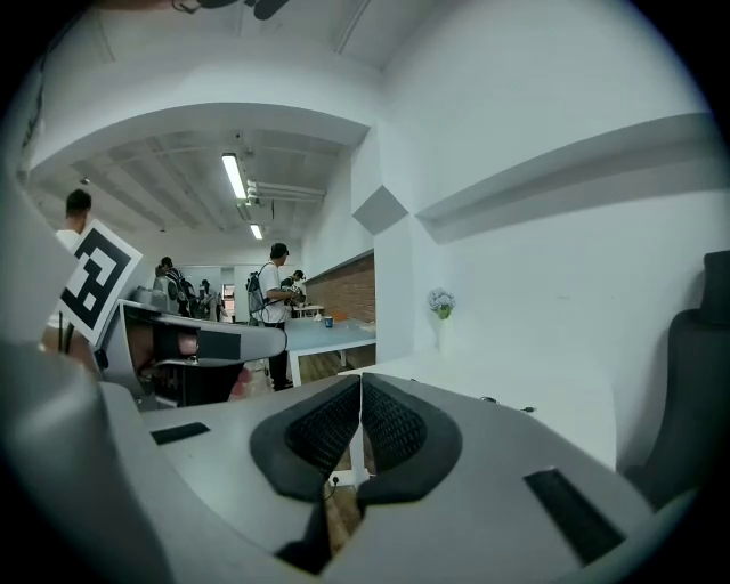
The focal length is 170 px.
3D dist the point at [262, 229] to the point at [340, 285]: 12.2 feet
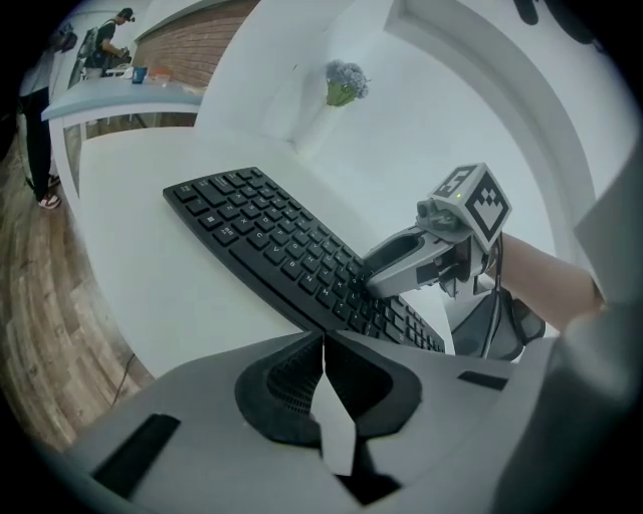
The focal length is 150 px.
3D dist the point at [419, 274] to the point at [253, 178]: 0.8 feet
